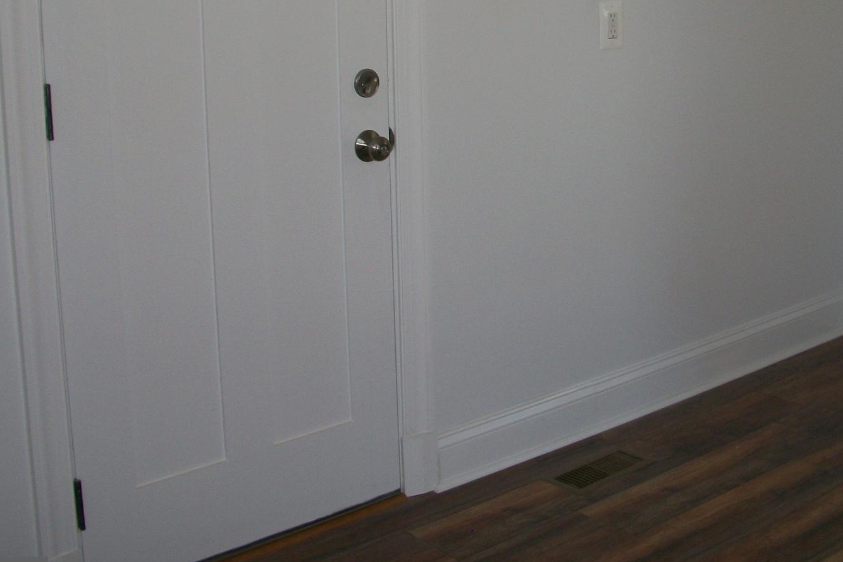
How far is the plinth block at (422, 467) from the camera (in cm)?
312.0
